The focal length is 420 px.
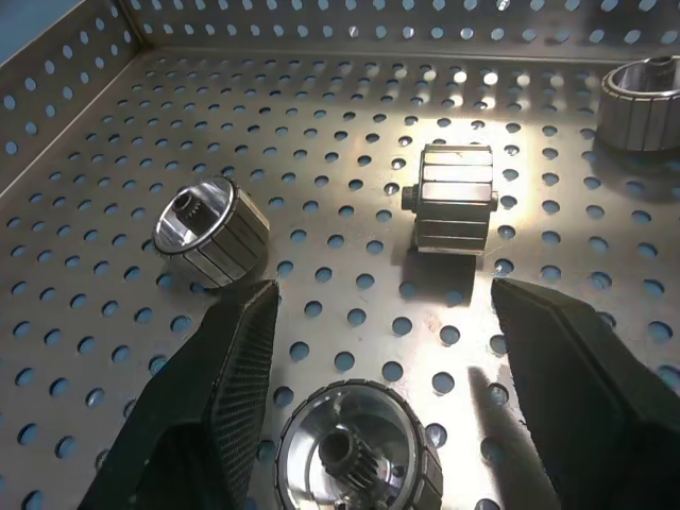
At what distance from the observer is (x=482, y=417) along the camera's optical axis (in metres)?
0.114

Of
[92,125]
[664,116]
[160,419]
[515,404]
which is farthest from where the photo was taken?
[92,125]

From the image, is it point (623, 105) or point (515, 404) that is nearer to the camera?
point (515, 404)

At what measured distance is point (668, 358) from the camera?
117 millimetres

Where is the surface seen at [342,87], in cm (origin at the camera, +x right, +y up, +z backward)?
(0.1, 9.1, -21.8)

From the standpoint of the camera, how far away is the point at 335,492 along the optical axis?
0.088 metres

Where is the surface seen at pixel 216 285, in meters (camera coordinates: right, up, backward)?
(-0.044, -0.009, -0.148)

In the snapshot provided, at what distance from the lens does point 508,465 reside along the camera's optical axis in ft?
0.347

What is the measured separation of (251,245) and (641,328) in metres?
0.127

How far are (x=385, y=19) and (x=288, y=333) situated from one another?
6.92 inches

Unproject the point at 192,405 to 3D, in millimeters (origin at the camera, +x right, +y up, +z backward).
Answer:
(-22, -22, -61)

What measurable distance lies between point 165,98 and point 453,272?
197mm

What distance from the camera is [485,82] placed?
0.668ft

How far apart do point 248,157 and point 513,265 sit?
127 millimetres

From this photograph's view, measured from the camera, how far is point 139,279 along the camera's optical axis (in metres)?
0.161

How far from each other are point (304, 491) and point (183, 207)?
3.78 inches

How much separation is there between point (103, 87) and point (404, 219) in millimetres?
214

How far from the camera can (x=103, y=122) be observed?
23.2 cm

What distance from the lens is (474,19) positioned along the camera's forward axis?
8.04 inches

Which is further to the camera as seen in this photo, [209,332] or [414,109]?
[414,109]

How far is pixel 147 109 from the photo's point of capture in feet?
0.768

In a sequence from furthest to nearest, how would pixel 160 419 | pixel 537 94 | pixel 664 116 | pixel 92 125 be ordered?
pixel 92 125, pixel 537 94, pixel 664 116, pixel 160 419

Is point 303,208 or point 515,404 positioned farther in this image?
point 303,208
